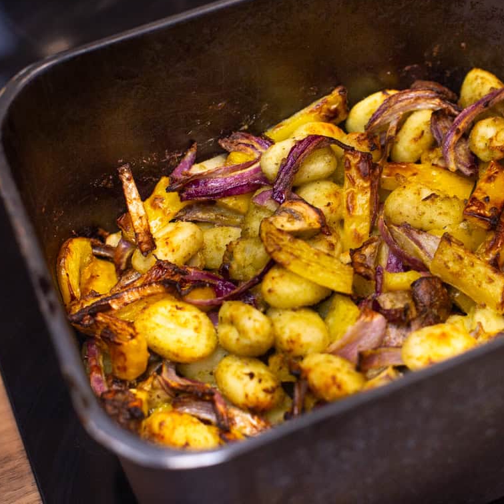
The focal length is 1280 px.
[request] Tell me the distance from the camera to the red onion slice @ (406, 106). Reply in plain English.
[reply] The depth is 53.1 centimetres.
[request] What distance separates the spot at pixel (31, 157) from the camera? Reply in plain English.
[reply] The spot at pixel (31, 157) sits about 48.5 centimetres away.
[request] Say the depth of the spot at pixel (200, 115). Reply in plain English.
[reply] 53.4 centimetres or so.
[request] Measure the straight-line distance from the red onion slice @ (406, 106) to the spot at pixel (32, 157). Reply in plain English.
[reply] It's about 15.3 centimetres.
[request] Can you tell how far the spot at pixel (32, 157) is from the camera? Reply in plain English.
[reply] About 48.6 centimetres.
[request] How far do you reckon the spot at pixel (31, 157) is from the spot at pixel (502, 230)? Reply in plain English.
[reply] About 18.1 centimetres.
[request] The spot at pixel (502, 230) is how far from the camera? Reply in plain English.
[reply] Somewhere near 48.8 centimetres.
